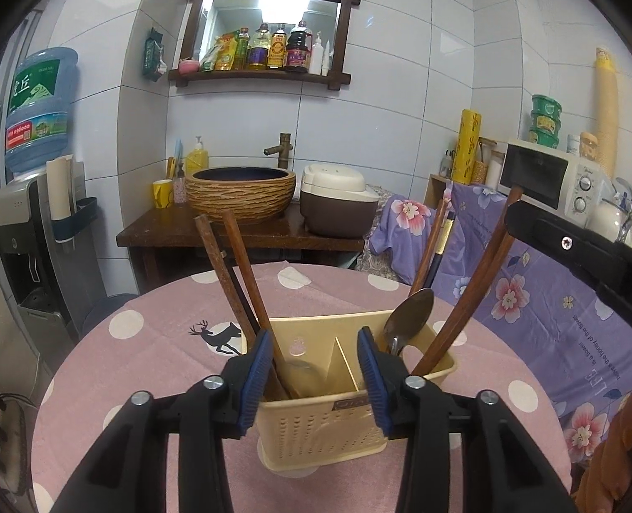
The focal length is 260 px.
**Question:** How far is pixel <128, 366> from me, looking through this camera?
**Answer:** 0.255 meters

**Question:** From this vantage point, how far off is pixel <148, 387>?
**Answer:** 0.237 meters

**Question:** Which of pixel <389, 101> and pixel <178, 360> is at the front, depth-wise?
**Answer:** Pixel <178, 360>

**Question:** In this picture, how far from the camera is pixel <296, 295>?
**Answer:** 0.458 meters

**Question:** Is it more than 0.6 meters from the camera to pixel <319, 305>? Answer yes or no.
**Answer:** No

